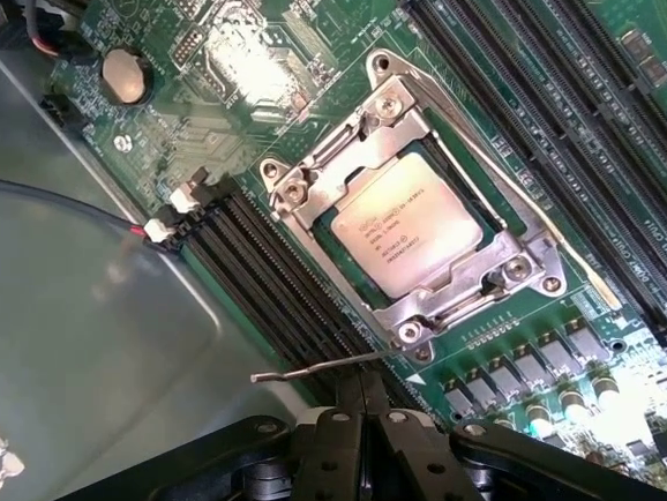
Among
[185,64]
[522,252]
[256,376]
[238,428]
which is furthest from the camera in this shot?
[256,376]

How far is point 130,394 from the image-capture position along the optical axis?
15.5cm

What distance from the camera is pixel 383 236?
165 millimetres

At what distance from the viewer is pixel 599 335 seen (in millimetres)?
161

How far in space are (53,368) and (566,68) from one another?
0.597 feet

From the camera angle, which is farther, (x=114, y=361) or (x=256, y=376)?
(x=256, y=376)

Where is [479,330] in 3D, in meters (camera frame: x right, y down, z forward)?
(0.056, 0.031, 0.174)

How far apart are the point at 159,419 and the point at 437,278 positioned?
0.365ft

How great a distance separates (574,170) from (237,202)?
12.2cm

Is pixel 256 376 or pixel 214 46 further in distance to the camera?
pixel 256 376

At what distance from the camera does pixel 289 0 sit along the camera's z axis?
0.156 meters

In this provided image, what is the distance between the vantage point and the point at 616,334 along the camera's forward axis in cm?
15.9

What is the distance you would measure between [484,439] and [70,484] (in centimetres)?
11.5

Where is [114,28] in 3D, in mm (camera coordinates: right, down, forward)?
(-87, -88, 180)

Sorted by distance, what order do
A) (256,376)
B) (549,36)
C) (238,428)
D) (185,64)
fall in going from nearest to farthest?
(238,428)
(549,36)
(185,64)
(256,376)

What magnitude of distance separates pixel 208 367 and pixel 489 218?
0.410 ft

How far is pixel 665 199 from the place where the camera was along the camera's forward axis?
0.136 m

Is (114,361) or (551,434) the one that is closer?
(114,361)

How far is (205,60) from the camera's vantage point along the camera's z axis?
0.565 feet

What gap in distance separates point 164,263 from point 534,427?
0.552 ft

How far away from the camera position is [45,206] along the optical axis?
17.2 cm

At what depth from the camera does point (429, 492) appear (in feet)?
0.251

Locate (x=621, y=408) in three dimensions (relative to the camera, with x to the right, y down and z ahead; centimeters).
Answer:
(10.6, 5.8, 16.7)
